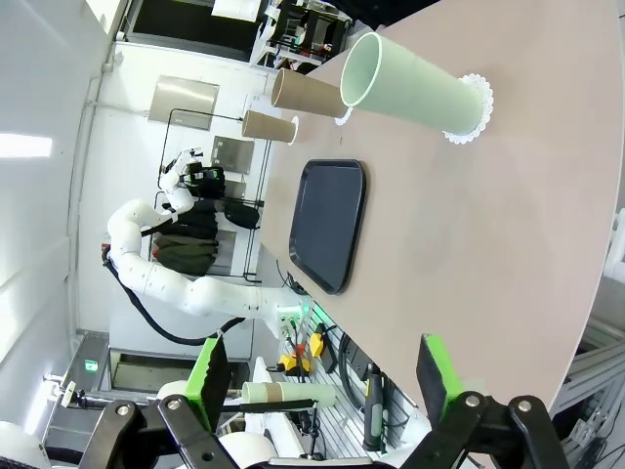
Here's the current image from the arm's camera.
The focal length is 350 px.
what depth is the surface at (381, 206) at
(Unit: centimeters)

Looks like 58 cm.

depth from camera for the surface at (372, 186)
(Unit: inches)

Somewhere near 24 in.

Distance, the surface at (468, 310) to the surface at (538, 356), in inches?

Straight line: 4 in.

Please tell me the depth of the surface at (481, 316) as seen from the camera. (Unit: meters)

That's 0.36 m.

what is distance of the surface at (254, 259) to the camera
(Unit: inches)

The surface at (254, 259) sits about 188 in away.

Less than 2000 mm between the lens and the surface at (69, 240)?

no

